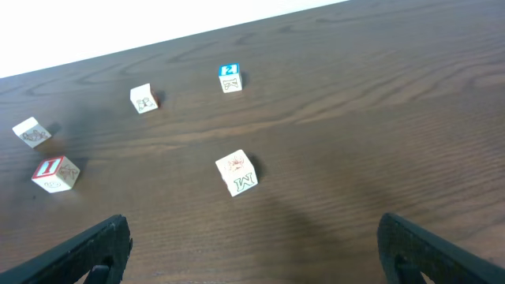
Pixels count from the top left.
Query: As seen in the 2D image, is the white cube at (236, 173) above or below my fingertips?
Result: above
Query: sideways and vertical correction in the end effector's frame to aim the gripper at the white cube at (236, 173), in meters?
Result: left: 0.014 m; down: 0.062 m
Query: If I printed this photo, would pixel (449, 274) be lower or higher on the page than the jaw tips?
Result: lower
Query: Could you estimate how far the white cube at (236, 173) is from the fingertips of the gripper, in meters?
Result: 0.156 m
